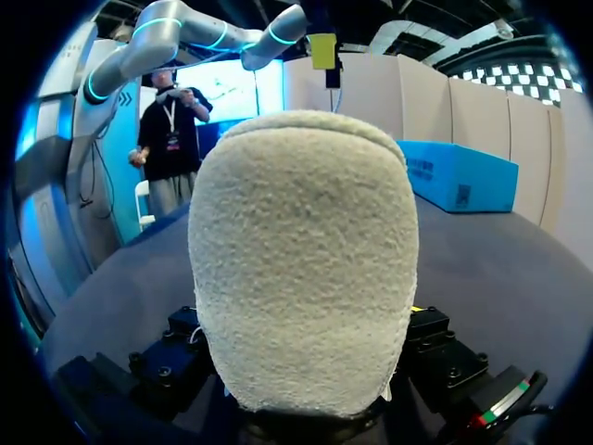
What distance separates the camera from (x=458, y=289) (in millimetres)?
143

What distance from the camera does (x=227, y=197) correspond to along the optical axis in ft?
0.150

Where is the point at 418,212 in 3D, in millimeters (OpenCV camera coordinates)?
(208, -29, 333)

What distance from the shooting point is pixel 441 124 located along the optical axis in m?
1.512

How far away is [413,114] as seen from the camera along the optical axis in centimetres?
141.9

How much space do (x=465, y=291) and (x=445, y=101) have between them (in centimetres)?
234.5

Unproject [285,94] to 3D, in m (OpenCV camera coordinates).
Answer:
(-0.244, -1.363, 1.638)

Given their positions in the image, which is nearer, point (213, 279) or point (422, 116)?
point (213, 279)

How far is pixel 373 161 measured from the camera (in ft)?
0.152

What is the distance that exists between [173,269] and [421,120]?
208.1 centimetres

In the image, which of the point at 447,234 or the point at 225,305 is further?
the point at 447,234

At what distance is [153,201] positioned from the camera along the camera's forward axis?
896 millimetres

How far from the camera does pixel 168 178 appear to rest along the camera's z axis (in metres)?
0.915

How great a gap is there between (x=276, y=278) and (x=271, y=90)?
1.978m

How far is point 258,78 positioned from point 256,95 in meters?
0.195

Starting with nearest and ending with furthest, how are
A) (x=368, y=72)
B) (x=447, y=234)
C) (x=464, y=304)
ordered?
(x=464, y=304) → (x=447, y=234) → (x=368, y=72)

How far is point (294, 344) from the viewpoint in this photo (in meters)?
0.045

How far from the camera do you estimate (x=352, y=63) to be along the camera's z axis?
1347 millimetres

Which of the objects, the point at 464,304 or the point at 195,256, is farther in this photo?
the point at 464,304

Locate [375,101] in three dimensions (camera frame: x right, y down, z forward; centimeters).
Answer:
(60.9, -117.0, 145.5)

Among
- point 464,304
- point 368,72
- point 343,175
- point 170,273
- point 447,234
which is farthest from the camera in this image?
point 368,72

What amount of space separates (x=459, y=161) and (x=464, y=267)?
0.780ft

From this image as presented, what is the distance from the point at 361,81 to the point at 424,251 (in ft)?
6.168
